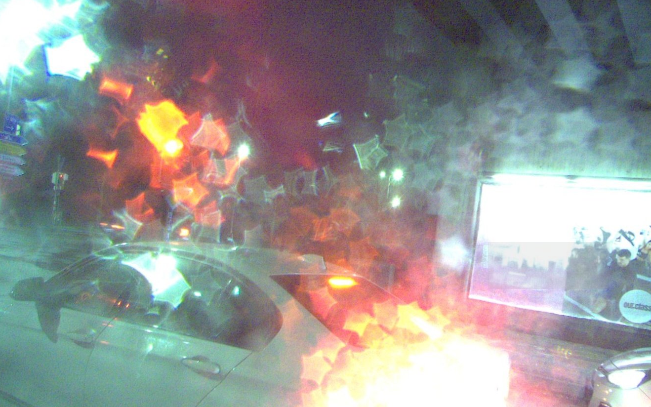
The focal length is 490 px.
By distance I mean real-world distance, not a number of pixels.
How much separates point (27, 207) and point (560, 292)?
48.3 meters

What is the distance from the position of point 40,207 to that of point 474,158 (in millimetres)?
47088

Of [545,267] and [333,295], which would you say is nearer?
[333,295]

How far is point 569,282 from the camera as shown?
9708 mm

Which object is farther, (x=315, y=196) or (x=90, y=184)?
(x=90, y=184)

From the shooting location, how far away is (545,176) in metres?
9.71

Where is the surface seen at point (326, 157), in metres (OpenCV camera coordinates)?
(0.07, -2.63, 29.53)

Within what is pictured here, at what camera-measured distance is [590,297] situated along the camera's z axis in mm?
9485

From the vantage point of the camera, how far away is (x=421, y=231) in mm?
15860

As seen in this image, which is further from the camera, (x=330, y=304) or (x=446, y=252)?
(x=446, y=252)

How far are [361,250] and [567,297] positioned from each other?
7583mm

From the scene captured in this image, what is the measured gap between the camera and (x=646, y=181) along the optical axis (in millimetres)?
8834

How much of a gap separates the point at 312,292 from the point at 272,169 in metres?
27.2

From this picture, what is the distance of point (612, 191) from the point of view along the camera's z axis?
31.4ft

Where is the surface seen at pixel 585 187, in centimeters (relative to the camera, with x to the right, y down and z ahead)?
(522, -29, 980)

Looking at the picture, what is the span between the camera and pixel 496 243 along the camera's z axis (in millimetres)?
10512

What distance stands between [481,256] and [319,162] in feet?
62.6

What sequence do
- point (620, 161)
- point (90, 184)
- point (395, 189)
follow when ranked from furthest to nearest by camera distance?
1. point (90, 184)
2. point (395, 189)
3. point (620, 161)

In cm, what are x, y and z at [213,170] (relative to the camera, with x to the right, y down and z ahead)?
(-1431, -404, 6335)

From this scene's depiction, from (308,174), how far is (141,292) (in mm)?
24485

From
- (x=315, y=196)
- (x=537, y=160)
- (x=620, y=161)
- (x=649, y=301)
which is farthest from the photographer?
(x=315, y=196)

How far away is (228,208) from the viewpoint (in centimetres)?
7290

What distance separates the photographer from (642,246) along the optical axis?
918 centimetres
